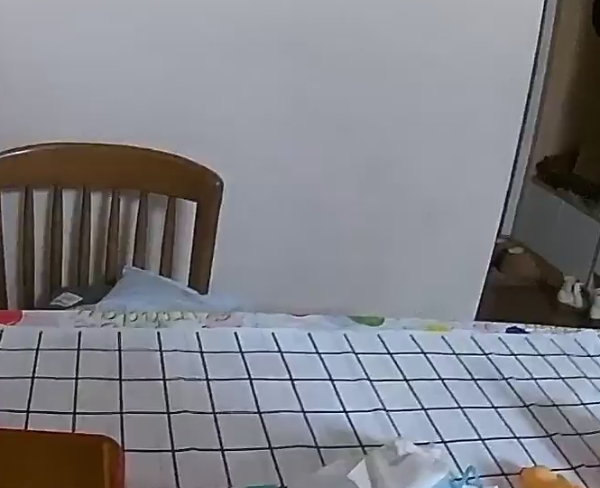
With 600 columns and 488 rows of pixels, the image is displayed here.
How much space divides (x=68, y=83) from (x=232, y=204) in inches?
16.17

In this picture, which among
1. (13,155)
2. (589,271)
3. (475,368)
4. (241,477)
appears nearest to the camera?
(241,477)

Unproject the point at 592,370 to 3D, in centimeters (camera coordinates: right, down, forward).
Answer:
(34.2, 13.4, 72.5)

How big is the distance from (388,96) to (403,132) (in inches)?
3.52

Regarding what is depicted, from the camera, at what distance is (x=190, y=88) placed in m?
1.263

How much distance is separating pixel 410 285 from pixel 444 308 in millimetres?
128

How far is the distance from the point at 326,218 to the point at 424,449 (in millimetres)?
939

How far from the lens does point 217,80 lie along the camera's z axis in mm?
1273

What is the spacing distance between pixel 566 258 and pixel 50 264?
96.60 inches

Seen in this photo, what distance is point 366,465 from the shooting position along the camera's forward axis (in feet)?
1.455

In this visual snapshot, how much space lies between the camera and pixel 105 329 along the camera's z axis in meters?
0.637

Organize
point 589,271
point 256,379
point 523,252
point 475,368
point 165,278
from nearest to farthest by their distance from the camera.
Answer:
1. point 256,379
2. point 475,368
3. point 165,278
4. point 589,271
5. point 523,252

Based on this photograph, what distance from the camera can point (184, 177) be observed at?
116.7cm

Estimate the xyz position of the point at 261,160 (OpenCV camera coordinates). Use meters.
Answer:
(-0.076, -0.169, 1.359)

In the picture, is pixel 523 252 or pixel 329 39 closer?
pixel 329 39

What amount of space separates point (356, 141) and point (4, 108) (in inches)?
27.74

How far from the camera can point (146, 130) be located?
1.265 metres

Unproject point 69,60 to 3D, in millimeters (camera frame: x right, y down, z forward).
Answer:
(-413, -351, 1171)

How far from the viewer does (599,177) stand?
300.5 centimetres

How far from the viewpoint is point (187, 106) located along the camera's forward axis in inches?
50.12

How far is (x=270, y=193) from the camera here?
1.394 meters

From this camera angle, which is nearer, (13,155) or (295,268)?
(13,155)
